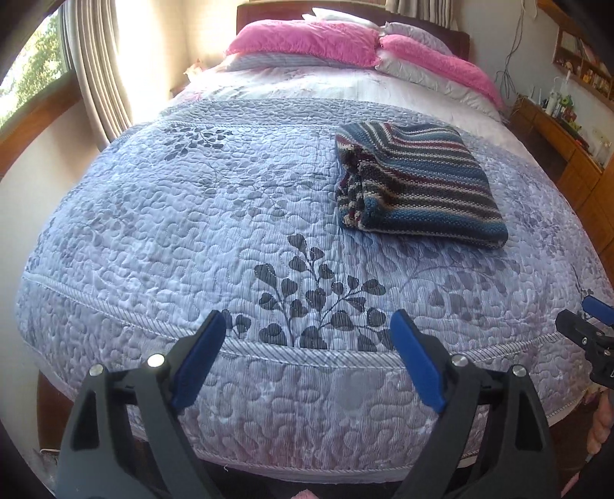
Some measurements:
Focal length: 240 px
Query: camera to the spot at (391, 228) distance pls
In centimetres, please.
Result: Maybe 27.5 cm.
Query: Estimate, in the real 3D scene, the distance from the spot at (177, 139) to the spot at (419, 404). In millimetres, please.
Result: Around 639 mm, point to point.
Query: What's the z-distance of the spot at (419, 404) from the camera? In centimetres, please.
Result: About 18.6 cm from the camera.
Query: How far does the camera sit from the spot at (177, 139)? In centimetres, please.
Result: Looks like 43.6 cm.
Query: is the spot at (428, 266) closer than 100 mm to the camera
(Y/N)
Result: N.
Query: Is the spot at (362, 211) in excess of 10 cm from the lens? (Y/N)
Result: Y.
